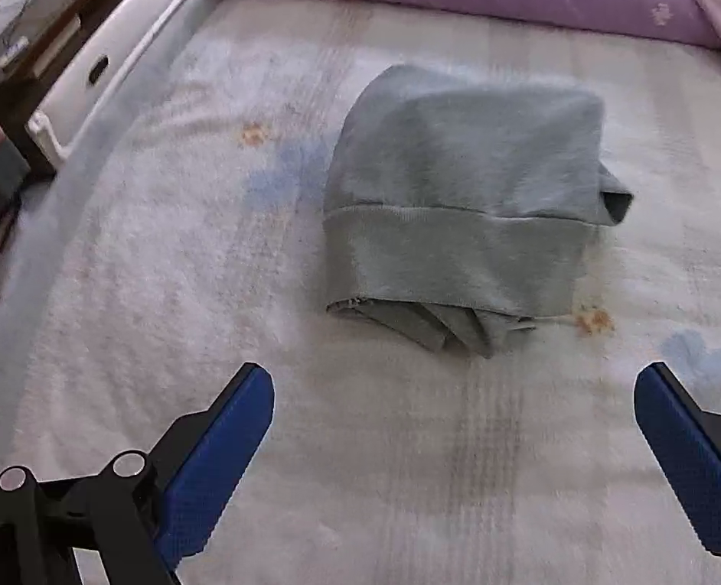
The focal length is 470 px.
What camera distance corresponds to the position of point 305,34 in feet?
1.821

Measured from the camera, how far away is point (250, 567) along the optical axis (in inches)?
12.36

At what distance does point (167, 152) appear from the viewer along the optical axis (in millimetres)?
482

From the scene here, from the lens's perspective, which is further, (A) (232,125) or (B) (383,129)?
(A) (232,125)

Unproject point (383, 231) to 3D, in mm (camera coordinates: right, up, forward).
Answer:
(17, 45, 344)

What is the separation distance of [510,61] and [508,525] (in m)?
0.508

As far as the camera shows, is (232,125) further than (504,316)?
Yes

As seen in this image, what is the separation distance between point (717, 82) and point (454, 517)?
641mm

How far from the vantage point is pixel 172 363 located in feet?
1.251

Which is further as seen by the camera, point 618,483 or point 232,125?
point 232,125

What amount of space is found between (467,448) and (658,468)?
159mm

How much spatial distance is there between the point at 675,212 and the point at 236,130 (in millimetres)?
479

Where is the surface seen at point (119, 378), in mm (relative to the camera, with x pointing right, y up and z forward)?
(-220, -82, 380)

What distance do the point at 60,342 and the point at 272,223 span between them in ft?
0.828

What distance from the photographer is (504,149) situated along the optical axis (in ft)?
1.118

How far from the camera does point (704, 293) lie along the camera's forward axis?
353 mm

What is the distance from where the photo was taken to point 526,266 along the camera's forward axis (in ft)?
1.079

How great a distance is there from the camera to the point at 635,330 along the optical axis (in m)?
0.351

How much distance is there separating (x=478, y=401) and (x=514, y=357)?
0.047 metres

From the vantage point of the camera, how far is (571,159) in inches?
13.20

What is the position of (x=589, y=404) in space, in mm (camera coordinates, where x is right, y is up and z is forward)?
(178, -94, 335)
